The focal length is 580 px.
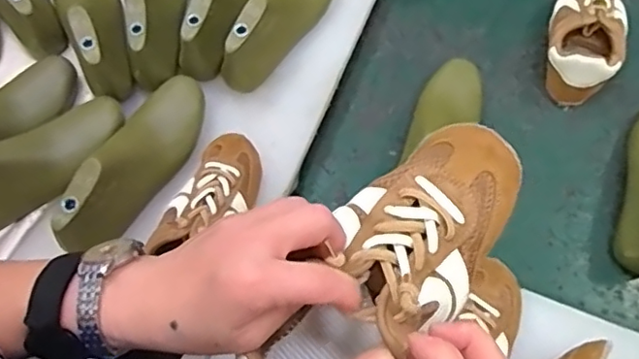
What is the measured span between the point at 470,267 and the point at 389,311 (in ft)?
0.224

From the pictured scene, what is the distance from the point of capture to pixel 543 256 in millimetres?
681

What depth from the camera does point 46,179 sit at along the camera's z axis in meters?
0.608

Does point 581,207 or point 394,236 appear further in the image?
point 581,207

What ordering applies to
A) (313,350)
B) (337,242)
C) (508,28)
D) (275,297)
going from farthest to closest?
(508,28)
(313,350)
(337,242)
(275,297)

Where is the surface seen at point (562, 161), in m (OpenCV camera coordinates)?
(0.299, -0.022, 0.713)

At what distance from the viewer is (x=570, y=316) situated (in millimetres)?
594

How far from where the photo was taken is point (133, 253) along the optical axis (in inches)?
12.40

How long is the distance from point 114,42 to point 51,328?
41.1 cm

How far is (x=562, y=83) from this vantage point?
2.355ft

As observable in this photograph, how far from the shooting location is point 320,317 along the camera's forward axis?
365 mm

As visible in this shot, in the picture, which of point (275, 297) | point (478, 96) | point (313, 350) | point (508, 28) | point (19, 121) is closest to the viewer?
point (275, 297)

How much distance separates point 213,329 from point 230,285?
0.026 meters

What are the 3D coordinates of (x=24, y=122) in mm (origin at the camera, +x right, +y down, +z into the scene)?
(-339, -65, 658)

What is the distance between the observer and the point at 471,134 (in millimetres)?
358

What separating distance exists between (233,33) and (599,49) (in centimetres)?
46.4

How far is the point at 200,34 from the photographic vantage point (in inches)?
25.73

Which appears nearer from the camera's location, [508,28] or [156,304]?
[156,304]

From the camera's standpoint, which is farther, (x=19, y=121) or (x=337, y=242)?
(x=19, y=121)

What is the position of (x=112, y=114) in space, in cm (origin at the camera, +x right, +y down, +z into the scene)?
(-23.7, -7.5, 65.9)

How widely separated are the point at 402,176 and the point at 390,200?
0.017m

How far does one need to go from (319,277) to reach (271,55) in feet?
1.480

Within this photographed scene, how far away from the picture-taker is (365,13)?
757 mm
